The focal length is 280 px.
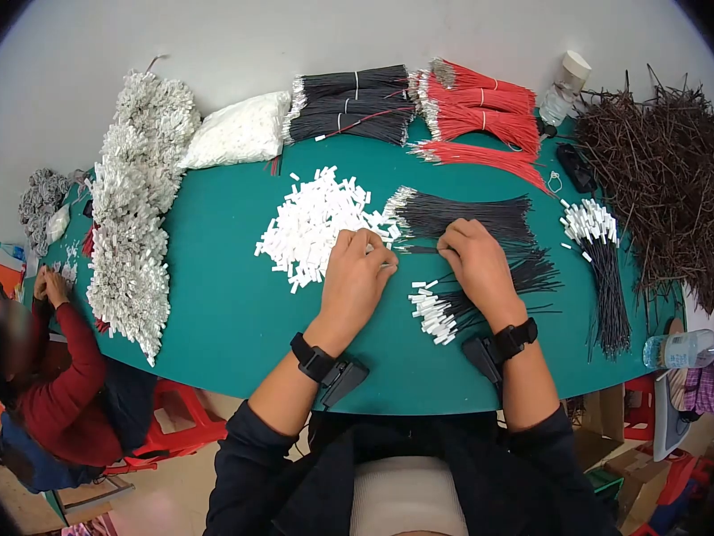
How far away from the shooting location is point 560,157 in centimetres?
39.9

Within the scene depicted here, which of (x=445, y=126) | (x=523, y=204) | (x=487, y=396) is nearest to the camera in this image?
(x=487, y=396)

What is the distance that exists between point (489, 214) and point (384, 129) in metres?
0.228

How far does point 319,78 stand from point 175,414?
1653 mm

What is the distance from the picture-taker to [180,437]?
79.4cm

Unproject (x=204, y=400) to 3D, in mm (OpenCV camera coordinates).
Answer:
(-687, 595, 999)

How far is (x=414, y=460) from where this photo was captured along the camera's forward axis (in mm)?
302

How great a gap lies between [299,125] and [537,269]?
477 mm

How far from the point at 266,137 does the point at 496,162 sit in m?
0.409

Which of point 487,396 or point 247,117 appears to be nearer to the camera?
point 487,396

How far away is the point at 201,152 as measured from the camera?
45.1 cm

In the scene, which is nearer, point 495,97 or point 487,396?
point 487,396

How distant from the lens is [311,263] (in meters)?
0.396

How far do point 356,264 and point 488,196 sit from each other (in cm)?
26.1

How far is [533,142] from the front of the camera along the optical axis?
408mm

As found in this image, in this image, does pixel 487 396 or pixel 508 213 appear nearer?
pixel 487 396

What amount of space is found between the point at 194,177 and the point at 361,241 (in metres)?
0.405

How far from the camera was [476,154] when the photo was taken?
0.416 metres

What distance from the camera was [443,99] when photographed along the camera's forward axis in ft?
1.340

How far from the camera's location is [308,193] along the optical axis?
43.1cm

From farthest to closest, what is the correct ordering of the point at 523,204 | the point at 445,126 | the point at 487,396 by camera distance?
1. the point at 445,126
2. the point at 523,204
3. the point at 487,396

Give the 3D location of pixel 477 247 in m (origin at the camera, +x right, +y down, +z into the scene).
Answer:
(0.141, -0.024, 0.299)

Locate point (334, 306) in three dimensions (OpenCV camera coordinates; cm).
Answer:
(-2.6, 4.4, 31.8)
